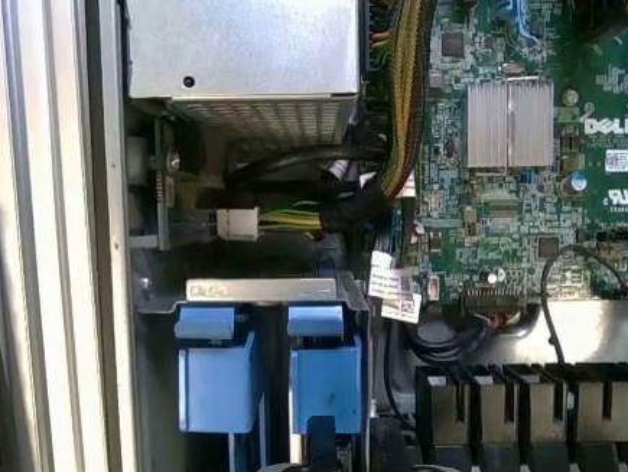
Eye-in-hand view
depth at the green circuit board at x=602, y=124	0.301m
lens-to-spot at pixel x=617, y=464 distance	0.232m
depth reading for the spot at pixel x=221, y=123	0.199m
